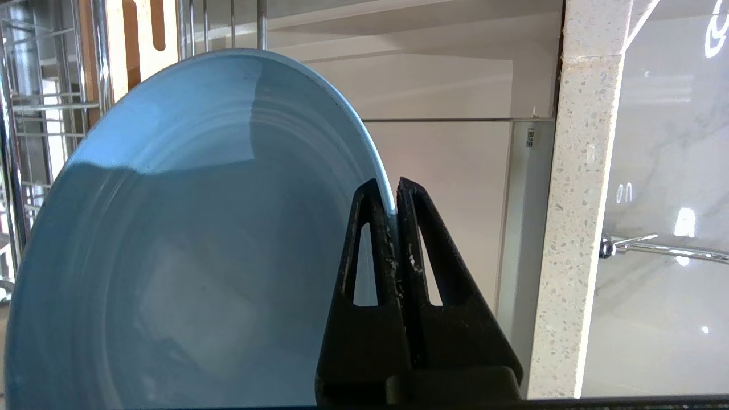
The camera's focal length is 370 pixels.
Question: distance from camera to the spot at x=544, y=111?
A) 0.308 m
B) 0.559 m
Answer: A) 0.308 m

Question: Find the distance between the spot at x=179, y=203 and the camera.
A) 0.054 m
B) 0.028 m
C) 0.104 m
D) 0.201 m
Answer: D) 0.201 m

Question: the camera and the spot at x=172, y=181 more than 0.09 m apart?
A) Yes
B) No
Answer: A) Yes

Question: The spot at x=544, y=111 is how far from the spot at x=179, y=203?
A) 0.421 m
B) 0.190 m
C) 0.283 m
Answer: C) 0.283 m

